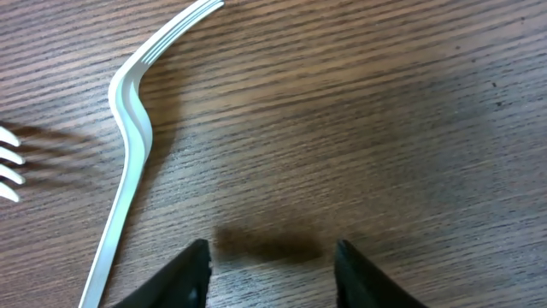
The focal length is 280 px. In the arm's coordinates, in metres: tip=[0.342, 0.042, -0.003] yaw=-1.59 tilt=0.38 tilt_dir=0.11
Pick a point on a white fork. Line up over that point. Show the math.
White fork: pixel (15, 158)
Going straight down, the gripper lands at: (272, 242)
Gap right in the picture ≈ -0.096 m
Gap up in the picture ≈ 0.031 m
Picture right, in the arm's axes = (cos(yaw), sin(yaw)) = (cos(-1.59), sin(-1.59)) = (-0.019, -1.000)
Picture up, in the arm's axes = (-sin(yaw), cos(yaw)) = (1.000, -0.019)
Move = gap right × picture right + gap up × picture up = -0.096 × (-0.019, -1.000) + 0.031 × (1.000, -0.019) = (0.033, 0.095) m
New position = tip + move = (0.342, 0.042) + (0.033, 0.095) = (0.375, 0.137) m
Distance to move = √(0.033² + 0.095²) = 0.101 m
Already lined up (within 0.02 m)? 0.101 ≥ 0.02, so no
